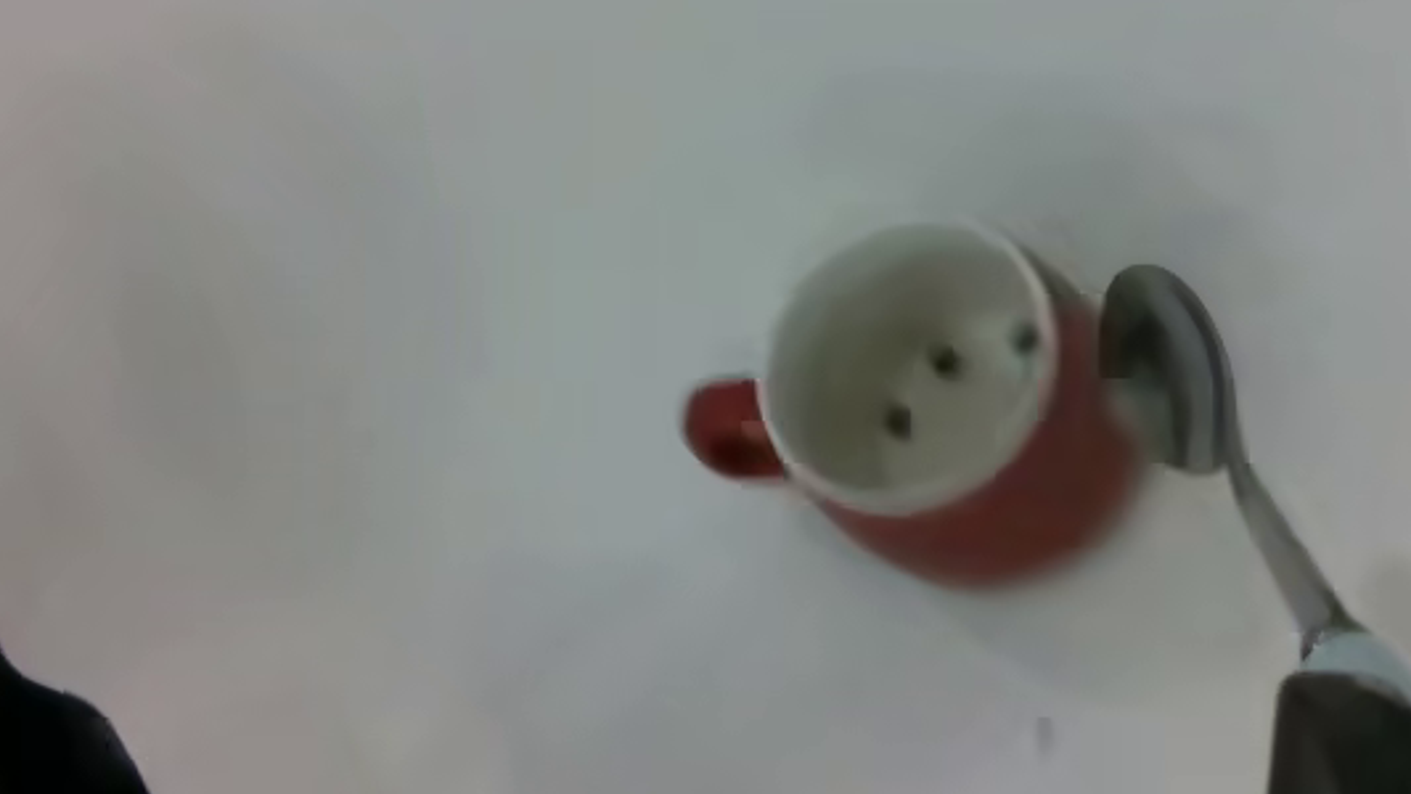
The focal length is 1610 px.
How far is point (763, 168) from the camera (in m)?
0.527
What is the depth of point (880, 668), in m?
0.458
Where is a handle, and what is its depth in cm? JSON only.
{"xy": [729, 440], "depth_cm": 43.0}
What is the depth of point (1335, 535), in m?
0.420
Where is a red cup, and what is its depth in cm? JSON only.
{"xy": [927, 400], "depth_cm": 41.1}
